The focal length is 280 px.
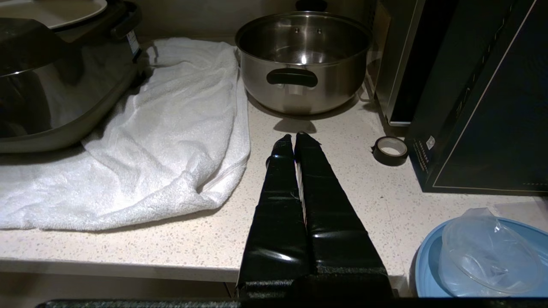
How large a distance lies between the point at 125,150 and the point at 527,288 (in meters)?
0.542

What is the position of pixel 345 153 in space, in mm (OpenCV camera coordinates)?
(119, -5, 449)

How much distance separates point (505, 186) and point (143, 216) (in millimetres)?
488

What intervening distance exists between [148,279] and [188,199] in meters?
0.135

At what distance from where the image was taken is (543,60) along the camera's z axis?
0.263 meters

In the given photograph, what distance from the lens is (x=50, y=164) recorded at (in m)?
0.439

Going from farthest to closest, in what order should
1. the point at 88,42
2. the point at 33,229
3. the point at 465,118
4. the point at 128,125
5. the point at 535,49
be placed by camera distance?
the point at 128,125
the point at 88,42
the point at 33,229
the point at 465,118
the point at 535,49

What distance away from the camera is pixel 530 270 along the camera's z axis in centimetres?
28.4

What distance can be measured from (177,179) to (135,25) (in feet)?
1.145

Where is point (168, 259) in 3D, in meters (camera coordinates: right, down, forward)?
(-0.126, 0.125, 0.334)

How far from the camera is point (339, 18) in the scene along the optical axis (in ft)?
1.907

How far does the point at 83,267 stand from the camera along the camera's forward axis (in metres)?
0.348

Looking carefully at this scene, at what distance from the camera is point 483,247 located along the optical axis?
30.3 centimetres

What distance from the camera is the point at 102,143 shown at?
0.460 meters

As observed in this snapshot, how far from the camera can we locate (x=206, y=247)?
0.342 m

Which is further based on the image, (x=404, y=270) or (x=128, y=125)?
(x=128, y=125)

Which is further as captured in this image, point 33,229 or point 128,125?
point 128,125
